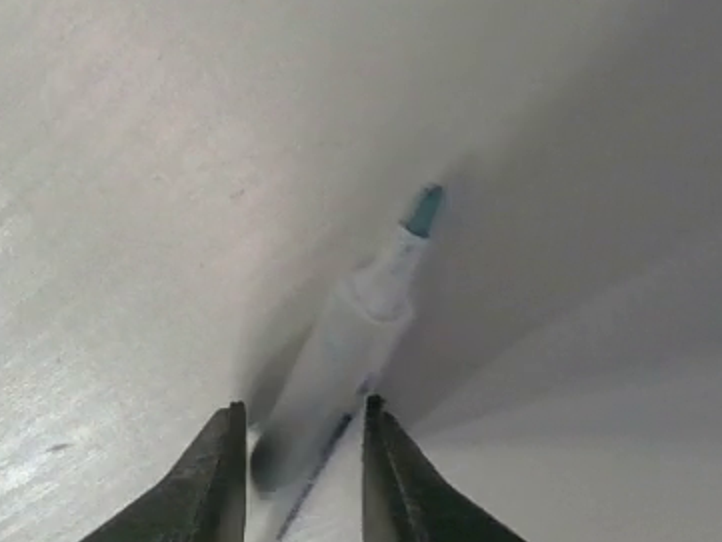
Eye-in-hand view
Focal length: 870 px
Please report the distance between the lens and the point at [181, 289].
=> 5.6 in
Which is the more faraway one, the point at [149, 99] or the point at [179, 347]?
=> The point at [179, 347]
How far does the point at [493, 229] lie from the point of view of this shot?
=> 5.2 in
How far off is the point at [65, 541] from whoever took this picture?
=> 6.9 in
How far back from the lens is the point at [603, 169]?
=> 4.9 in
What is the true 3D distance from the point at [493, 229] to the point at [181, 289]?
=> 2.0 in
